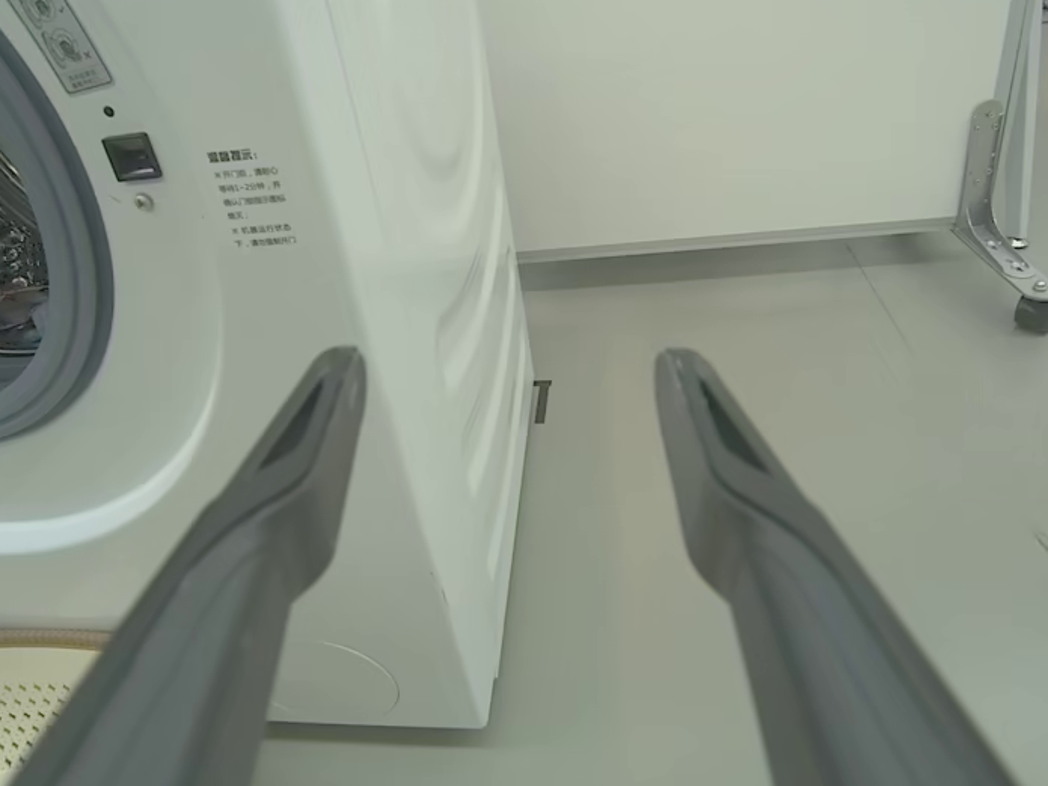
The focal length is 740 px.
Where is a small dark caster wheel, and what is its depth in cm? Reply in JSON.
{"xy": [1041, 313], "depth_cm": 82.8}
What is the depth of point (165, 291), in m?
0.378
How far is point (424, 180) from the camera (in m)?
0.471
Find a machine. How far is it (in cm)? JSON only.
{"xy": [8, 112], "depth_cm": 32.7}
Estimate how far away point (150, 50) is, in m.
0.292
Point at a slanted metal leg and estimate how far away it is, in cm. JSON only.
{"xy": [980, 233], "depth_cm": 92.9}
